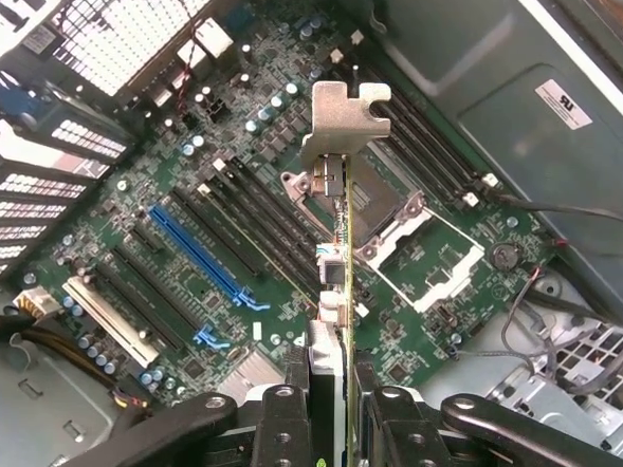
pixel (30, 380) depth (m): 0.260
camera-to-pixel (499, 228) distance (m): 0.326
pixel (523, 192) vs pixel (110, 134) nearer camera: pixel (110, 134)
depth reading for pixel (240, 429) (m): 0.102
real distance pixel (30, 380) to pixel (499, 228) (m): 0.347
